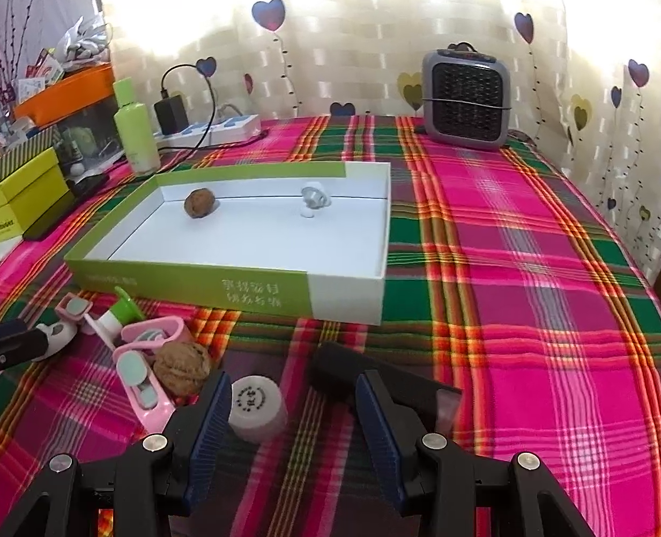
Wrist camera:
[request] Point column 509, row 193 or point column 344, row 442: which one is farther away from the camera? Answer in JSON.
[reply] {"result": "point column 509, row 193"}
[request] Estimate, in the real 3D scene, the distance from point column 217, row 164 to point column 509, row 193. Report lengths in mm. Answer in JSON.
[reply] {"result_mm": 343}
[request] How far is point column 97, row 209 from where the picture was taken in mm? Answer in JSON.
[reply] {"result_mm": 351}
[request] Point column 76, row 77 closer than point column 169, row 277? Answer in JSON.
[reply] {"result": false}
